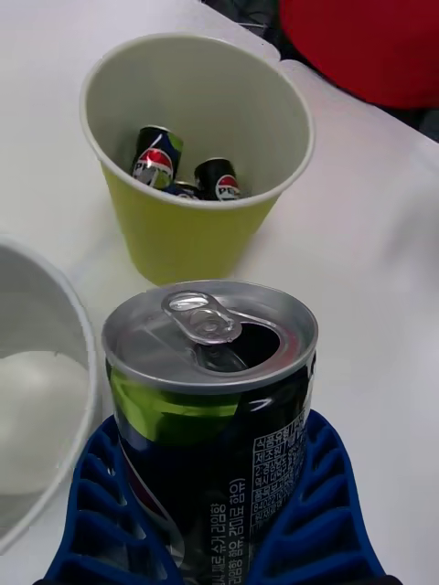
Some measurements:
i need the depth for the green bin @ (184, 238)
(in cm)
around 33 cm
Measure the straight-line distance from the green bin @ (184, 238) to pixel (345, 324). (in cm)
around 29 cm
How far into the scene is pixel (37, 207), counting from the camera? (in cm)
around 50 cm
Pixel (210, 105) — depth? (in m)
around 0.40 m
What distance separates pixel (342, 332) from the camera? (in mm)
around 503 mm
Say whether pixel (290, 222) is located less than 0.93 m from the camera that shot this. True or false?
true
